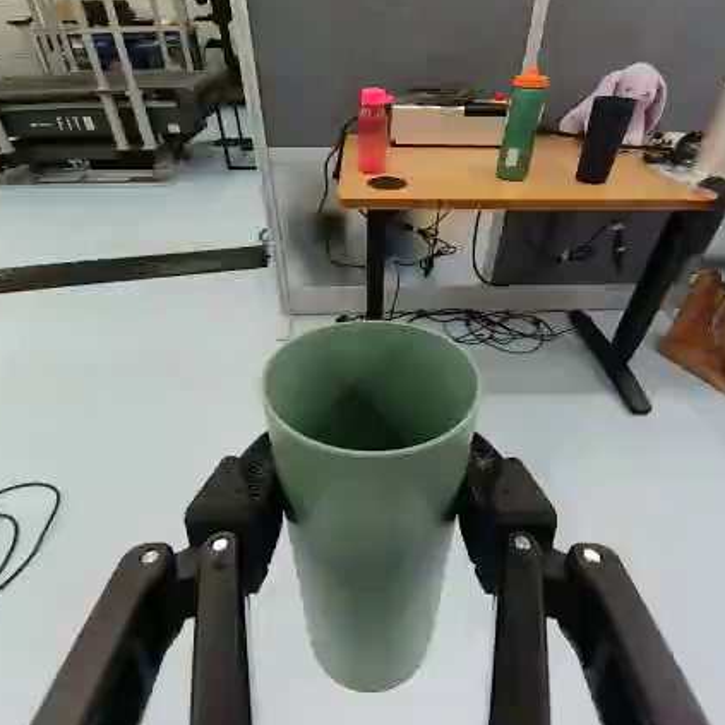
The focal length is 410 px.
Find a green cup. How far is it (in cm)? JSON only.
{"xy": [374, 539], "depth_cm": 13.5}
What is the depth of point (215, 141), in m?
3.99
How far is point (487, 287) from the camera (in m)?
1.67
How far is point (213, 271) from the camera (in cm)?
198.2
